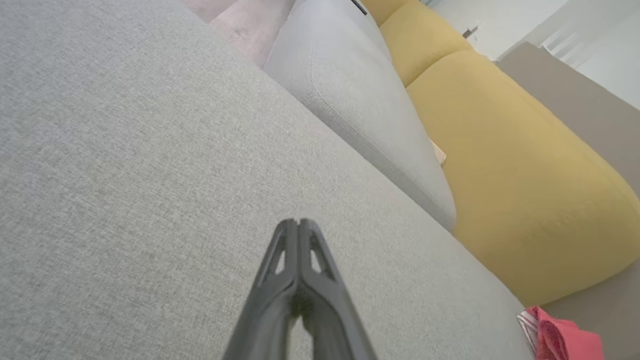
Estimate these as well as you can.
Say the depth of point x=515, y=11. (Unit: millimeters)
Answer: Around 2047 mm
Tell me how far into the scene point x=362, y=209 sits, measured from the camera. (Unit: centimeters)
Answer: Around 36.7 cm
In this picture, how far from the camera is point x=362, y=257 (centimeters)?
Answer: Around 30.7 cm
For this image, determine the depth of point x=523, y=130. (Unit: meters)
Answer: Around 1.003 m
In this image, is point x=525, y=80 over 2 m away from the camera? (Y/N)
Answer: N
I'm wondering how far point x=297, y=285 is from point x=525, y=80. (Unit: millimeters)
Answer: Around 1872 mm
